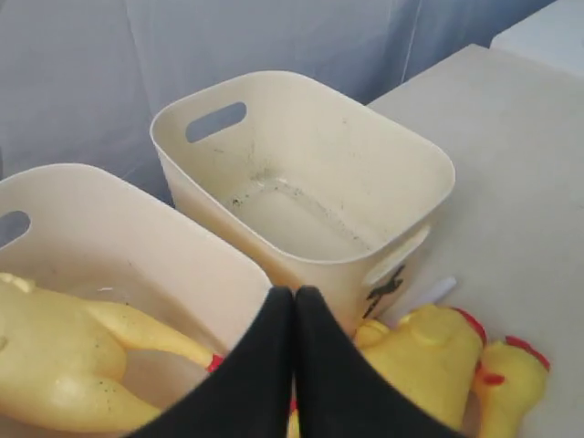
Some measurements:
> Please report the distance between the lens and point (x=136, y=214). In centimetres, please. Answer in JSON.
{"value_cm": 34.6}
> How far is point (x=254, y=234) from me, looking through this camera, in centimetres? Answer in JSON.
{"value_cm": 30.4}
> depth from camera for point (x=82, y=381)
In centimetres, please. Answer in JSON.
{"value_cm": 28.4}
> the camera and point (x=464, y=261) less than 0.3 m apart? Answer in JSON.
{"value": false}
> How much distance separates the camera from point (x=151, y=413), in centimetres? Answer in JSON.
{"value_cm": 29.2}
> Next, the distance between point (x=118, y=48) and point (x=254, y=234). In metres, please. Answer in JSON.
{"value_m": 0.319}
